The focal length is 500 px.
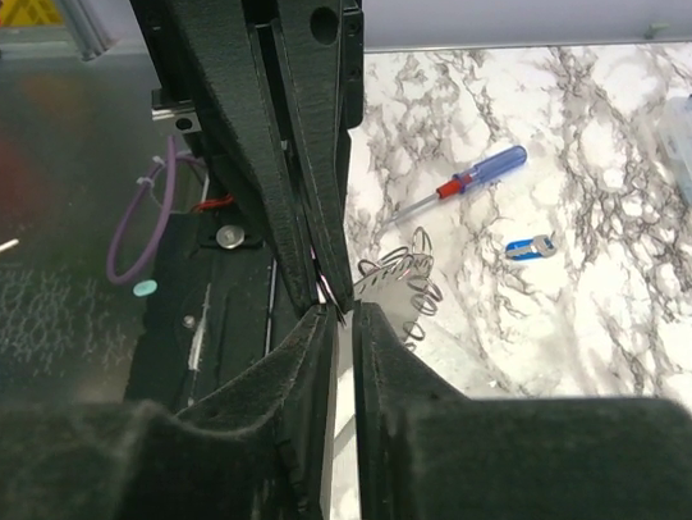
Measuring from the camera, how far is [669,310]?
46.6 cm

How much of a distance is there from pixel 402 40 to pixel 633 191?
0.406 m

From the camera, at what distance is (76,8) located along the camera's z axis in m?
0.691

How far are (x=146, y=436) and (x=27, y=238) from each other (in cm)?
62.6

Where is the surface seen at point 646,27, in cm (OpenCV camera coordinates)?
(45.4, -35.1, 72.4)

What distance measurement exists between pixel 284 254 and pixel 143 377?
0.384 m

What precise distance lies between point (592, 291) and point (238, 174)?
16.52 inches

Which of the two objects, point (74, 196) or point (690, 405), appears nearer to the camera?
point (690, 405)

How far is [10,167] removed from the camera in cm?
62.9

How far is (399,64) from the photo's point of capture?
690mm

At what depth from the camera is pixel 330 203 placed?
14.3 cm

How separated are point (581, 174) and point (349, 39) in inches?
18.95

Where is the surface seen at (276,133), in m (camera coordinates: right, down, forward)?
(-0.019, -0.035, 0.139)

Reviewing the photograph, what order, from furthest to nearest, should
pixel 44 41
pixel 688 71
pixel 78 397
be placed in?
pixel 44 41 > pixel 688 71 > pixel 78 397

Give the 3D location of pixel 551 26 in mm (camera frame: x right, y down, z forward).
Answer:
(308, -349, 725)

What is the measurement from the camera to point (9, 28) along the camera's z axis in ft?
2.580

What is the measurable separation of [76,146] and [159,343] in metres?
0.318

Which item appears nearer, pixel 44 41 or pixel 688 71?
pixel 688 71

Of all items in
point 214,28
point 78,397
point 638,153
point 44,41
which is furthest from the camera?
point 44,41

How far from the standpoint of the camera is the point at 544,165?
0.573 m

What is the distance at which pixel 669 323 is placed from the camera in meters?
0.459

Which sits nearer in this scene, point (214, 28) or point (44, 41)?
point (214, 28)

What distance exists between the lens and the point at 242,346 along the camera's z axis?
1.578 ft
